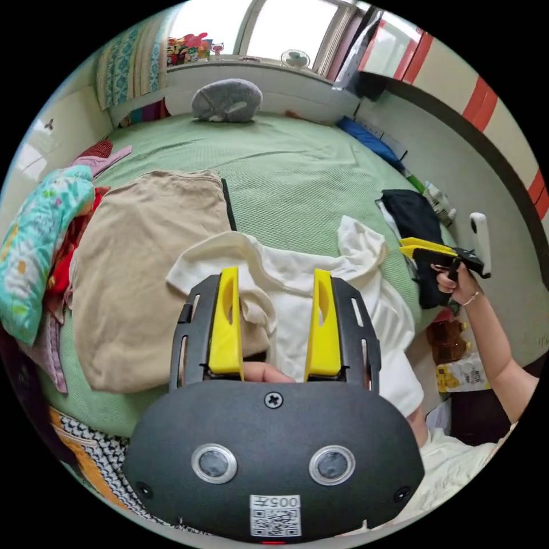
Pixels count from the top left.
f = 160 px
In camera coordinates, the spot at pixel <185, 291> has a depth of 22.7 cm.
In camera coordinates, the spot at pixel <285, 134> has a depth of 81.8 cm.
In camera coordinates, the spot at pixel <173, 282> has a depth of 22.3 cm.
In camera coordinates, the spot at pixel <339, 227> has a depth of 46.7 cm.
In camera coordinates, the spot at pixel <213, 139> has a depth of 62.3 cm.
